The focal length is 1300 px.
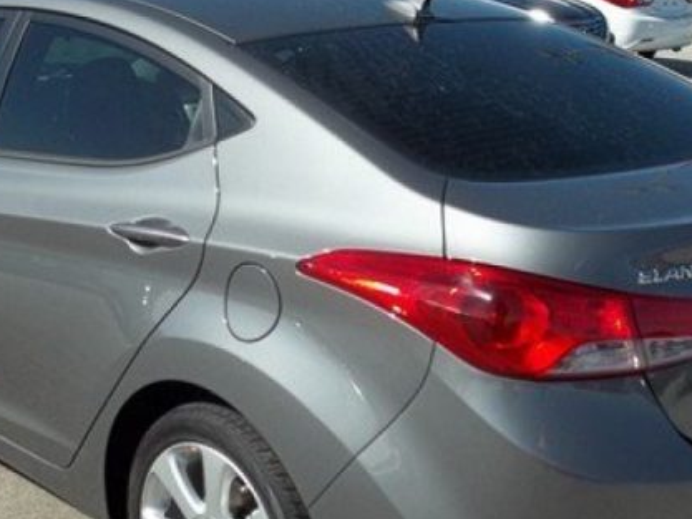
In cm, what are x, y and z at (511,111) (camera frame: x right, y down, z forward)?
(40, -35, 316)

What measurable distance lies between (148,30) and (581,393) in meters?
1.53

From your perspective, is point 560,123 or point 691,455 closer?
point 691,455

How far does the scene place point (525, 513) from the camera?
2480 millimetres

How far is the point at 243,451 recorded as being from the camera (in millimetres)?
2828

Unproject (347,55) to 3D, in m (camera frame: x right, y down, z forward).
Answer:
(0.00, -0.51, 3.28)

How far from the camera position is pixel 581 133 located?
3.13 meters

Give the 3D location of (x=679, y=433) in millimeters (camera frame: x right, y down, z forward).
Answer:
(656, 343, 2579)

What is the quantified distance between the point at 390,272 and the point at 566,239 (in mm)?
351

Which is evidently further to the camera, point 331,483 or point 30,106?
point 30,106

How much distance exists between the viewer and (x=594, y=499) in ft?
8.16

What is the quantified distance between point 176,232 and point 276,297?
1.23ft

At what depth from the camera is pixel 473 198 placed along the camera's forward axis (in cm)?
265

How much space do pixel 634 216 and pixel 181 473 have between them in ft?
3.96

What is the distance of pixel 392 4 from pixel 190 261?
1.13m

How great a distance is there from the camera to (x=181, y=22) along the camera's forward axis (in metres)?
3.33

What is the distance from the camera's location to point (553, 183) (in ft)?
9.19

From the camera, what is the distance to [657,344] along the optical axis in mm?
2558

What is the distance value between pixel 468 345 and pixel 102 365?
3.58 feet

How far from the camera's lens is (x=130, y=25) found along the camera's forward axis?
340 cm

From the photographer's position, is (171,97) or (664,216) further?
(171,97)
